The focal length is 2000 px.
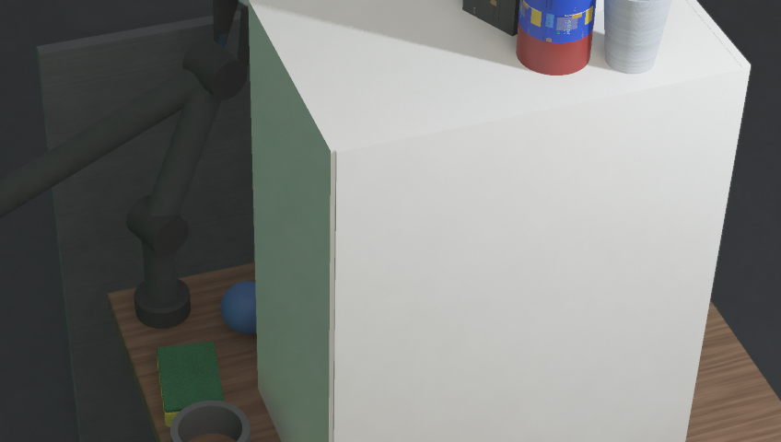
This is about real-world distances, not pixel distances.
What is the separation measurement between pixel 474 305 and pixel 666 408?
0.348m

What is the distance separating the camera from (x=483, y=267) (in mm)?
2075

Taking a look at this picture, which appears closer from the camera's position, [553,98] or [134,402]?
[553,98]

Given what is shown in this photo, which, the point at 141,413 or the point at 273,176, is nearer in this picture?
the point at 273,176

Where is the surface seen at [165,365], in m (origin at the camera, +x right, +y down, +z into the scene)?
(-0.277, 0.177, 2.457)

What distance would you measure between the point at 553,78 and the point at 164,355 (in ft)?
2.335

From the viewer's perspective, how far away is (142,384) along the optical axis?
8.117ft

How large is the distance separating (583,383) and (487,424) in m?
0.118

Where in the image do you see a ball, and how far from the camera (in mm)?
(240, 308), 2503 mm

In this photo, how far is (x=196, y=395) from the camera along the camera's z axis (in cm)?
241.8

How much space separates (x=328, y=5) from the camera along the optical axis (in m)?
2.095

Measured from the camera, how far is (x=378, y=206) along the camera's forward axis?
197.0 cm

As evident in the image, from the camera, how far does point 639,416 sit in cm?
232.3

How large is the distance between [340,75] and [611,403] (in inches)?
21.62

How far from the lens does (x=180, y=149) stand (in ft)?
7.946

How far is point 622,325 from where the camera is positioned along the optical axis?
2.210 metres

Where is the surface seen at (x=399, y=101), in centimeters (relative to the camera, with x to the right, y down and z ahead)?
(0.9, -11.8, 197.0)

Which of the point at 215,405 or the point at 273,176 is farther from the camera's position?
the point at 215,405
